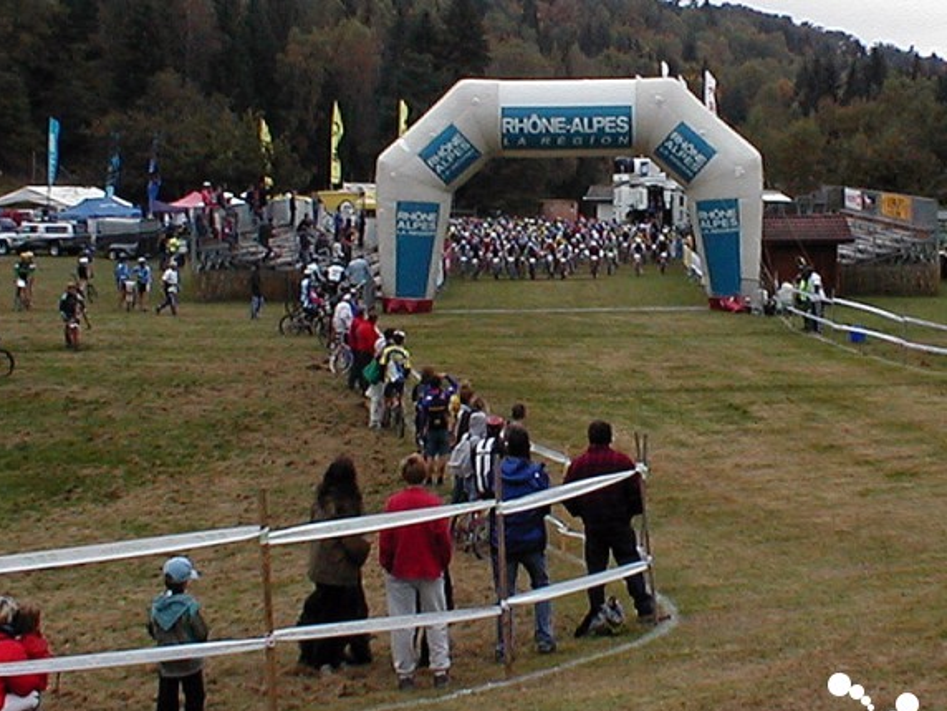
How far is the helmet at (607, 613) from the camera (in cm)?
1148.4
